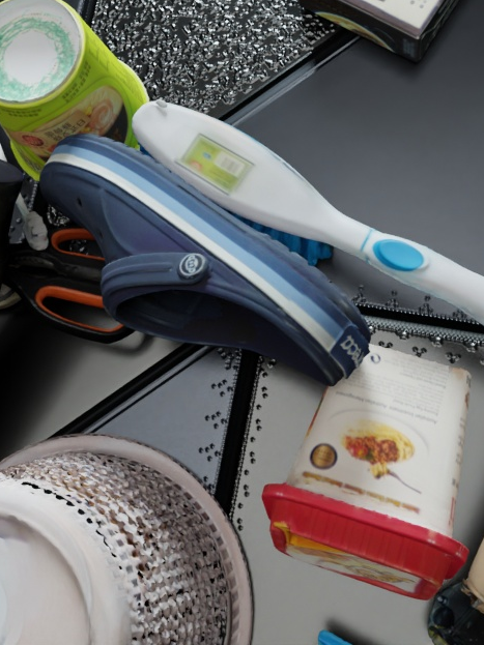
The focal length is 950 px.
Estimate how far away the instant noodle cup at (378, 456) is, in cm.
57.1
